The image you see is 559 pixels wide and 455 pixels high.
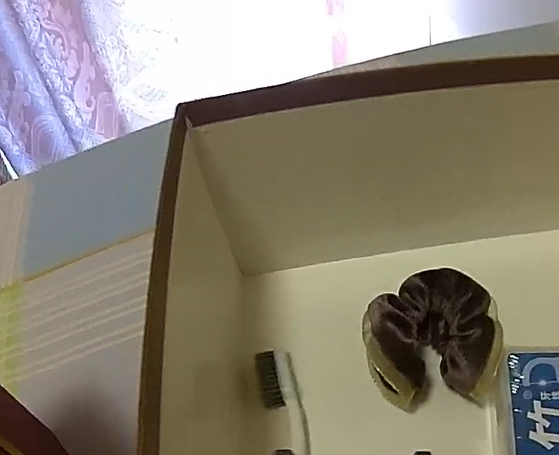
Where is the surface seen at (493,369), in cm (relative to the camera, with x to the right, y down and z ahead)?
(9.1, 5.9, 23.6)

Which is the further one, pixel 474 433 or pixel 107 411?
pixel 107 411

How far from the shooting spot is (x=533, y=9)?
0.63 meters

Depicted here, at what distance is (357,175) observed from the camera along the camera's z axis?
277 millimetres

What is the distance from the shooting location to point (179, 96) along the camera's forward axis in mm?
1404

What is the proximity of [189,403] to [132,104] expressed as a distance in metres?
1.29

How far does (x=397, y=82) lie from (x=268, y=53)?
47.13 inches

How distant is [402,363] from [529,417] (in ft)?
0.19

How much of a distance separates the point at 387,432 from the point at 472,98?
153mm

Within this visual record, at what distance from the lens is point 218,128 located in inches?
9.97

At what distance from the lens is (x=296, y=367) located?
0.28m

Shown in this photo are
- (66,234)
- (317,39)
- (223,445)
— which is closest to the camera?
(223,445)

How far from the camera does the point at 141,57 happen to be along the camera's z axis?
51.17 inches

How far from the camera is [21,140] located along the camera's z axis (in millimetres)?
1288

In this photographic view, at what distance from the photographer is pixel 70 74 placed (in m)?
1.23

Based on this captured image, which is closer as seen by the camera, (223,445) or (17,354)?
(223,445)

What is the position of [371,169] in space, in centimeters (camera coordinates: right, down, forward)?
(4.2, -2.7, 27.4)
